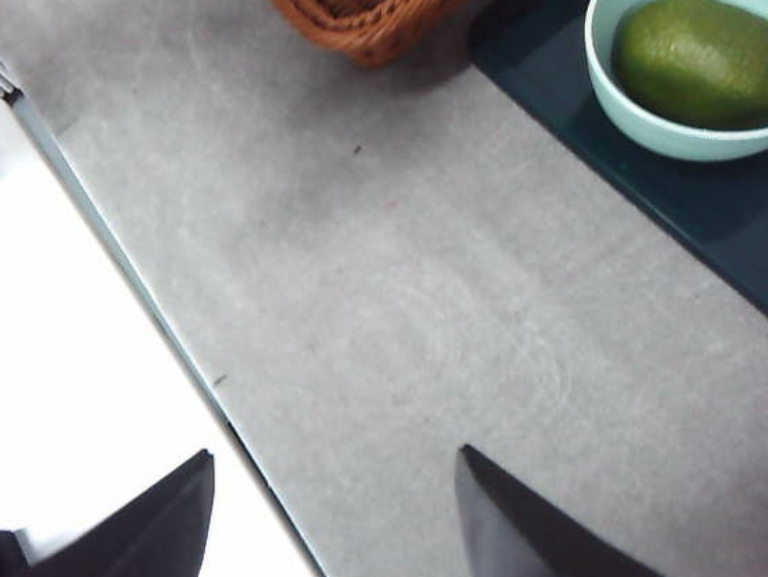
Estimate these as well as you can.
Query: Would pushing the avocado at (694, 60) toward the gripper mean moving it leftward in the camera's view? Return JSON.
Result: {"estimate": "yes"}
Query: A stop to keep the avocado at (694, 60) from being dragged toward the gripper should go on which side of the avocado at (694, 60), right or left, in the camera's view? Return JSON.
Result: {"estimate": "left"}
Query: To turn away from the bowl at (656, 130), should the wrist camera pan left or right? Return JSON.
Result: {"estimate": "left"}
